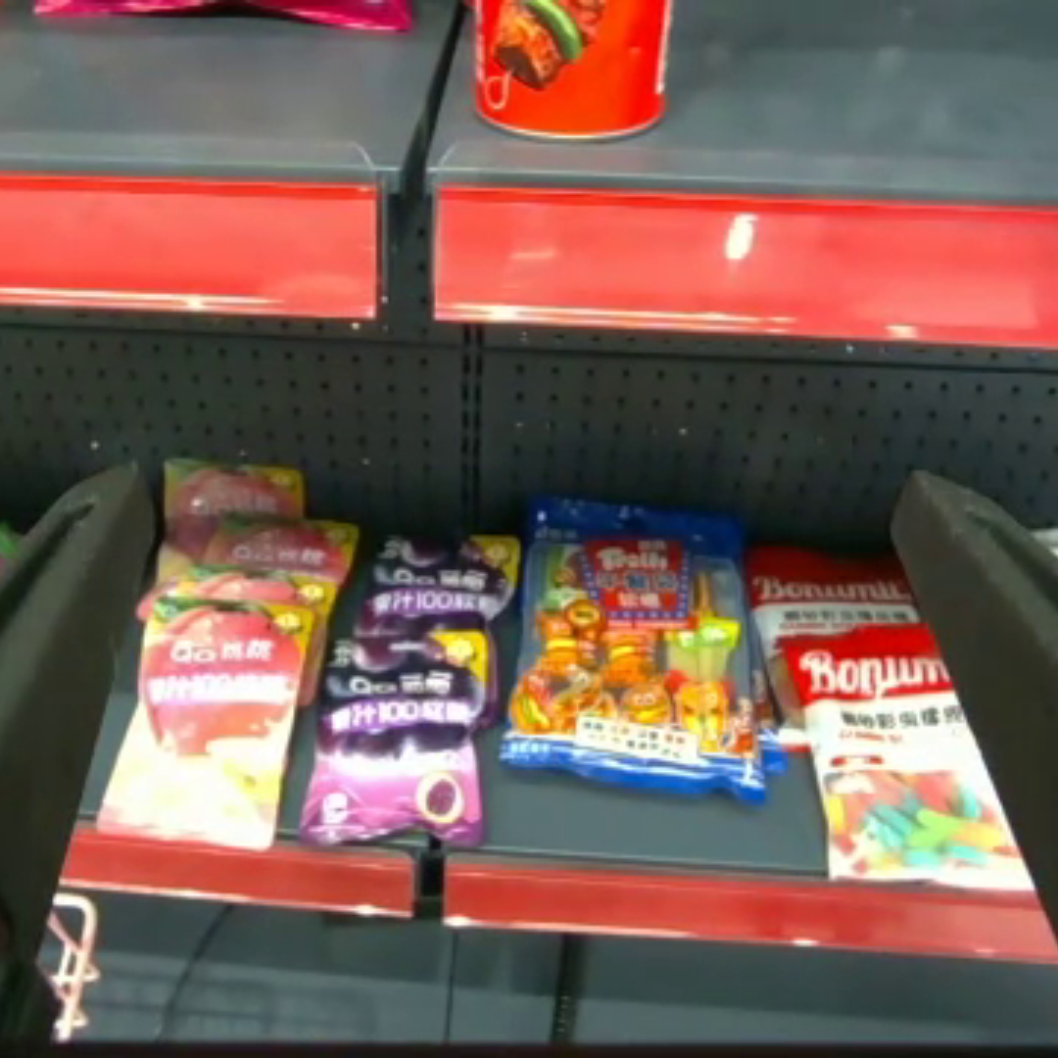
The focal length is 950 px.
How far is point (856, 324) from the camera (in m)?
0.283
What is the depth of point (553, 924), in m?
0.576
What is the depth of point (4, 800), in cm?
8.4
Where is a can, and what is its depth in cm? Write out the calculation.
Pixel: (571, 54)
Opposite edges: (477, 70), (665, 70)
Span in the image = 665 - 477 = 188 px
Physical span: about 6.1 cm
Distance from the camera = focal length * physical span / span in the image = 950 * 6.1 / 188 = 30.8 cm
